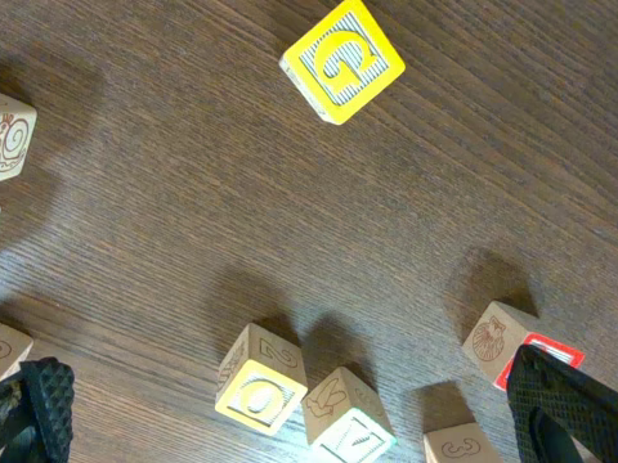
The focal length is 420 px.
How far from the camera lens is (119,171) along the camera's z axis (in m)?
0.171

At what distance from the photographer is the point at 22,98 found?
15.8cm

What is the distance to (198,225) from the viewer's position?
0.598ft

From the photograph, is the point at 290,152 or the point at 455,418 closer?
the point at 290,152

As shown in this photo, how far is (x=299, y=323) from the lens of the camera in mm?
203

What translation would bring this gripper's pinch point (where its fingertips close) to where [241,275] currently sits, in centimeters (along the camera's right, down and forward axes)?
(-2.3, -1.3, 9.7)

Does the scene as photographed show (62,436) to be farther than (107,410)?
No

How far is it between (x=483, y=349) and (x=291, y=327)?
9.1 cm

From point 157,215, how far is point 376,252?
0.100 meters

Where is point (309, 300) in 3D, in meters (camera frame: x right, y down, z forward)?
(0.000, 0.033, 0.199)

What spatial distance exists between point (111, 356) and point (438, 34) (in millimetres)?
206

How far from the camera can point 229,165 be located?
176 millimetres

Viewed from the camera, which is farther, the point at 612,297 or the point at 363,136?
the point at 612,297

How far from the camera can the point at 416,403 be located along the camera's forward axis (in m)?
0.225

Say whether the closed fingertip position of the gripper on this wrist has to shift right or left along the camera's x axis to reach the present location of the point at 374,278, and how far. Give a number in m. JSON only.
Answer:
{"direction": "right", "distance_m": 0.038}

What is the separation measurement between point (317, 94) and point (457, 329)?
13.9 cm

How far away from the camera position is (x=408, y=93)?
176mm

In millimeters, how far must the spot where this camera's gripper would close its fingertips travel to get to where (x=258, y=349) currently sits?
89

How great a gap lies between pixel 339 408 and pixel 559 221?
0.439 ft

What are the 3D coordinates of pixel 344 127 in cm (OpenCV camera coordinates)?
(1.5, -4.4, 17.7)

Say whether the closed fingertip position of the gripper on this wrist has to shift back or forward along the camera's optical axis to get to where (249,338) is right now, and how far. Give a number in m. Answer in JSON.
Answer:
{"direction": "forward", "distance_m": 0.090}

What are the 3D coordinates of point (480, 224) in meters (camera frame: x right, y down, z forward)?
(0.078, -0.003, 0.198)

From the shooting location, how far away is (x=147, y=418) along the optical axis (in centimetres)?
21.0

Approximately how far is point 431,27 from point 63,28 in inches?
5.68

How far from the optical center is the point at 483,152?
0.617 ft

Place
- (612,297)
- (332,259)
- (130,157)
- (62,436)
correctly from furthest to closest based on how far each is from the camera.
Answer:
1. (612,297)
2. (332,259)
3. (130,157)
4. (62,436)

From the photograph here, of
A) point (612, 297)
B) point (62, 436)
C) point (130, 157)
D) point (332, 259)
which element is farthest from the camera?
point (612, 297)
